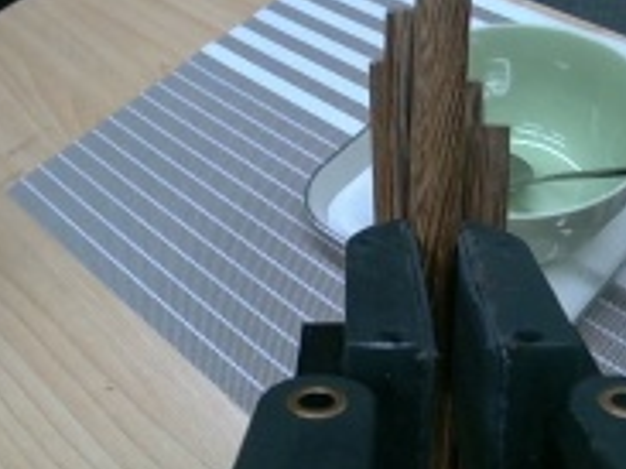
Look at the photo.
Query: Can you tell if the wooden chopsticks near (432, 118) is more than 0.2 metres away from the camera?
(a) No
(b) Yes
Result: (a) No
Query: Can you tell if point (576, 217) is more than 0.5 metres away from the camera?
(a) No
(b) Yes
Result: (a) No
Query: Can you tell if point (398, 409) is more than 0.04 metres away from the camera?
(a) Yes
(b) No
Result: (a) Yes
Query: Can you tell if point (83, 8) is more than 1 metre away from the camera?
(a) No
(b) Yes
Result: (a) No
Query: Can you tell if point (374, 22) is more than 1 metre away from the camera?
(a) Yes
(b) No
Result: (b) No
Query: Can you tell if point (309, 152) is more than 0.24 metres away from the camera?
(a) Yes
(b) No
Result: (a) Yes
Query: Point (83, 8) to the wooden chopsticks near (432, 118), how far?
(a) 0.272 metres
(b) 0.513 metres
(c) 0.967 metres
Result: (b) 0.513 metres
